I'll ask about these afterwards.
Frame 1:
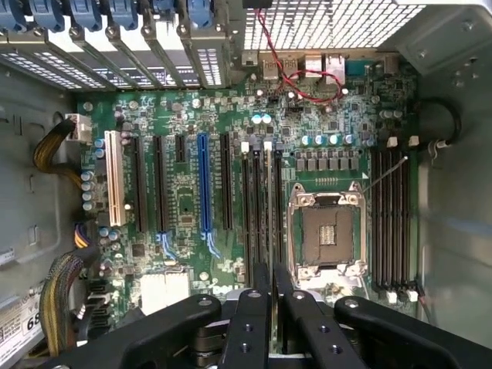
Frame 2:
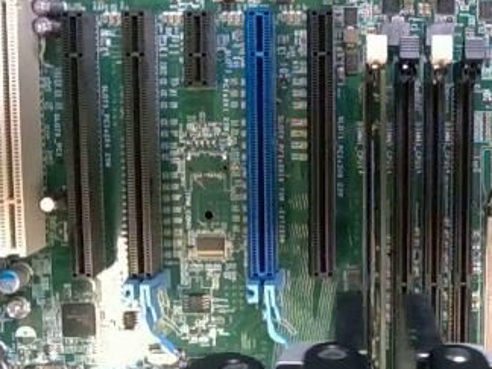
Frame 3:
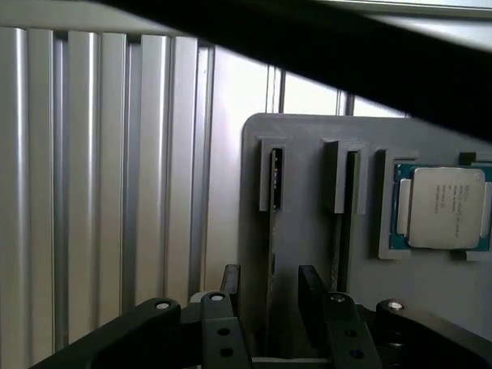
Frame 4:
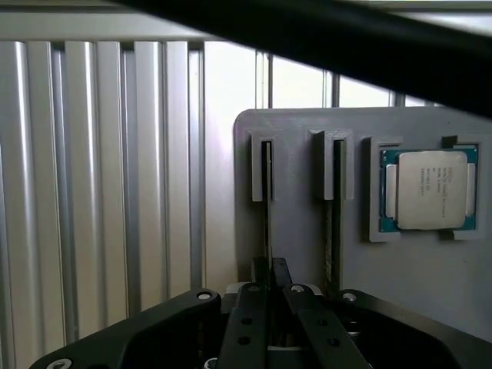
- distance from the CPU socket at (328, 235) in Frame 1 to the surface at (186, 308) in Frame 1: 22.3 cm
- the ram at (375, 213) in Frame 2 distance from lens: 20.6 cm
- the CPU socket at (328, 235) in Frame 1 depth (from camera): 29.6 cm
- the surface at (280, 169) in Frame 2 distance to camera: 21.1 cm
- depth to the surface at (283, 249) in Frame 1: 29.5 cm
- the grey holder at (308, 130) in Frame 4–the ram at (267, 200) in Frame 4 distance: 4.9 cm
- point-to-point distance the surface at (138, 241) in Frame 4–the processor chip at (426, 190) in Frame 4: 16.7 cm
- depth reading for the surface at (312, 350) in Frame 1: 7.5 cm
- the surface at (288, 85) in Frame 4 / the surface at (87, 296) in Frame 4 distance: 17.6 cm
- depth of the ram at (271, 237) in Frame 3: 15.9 cm
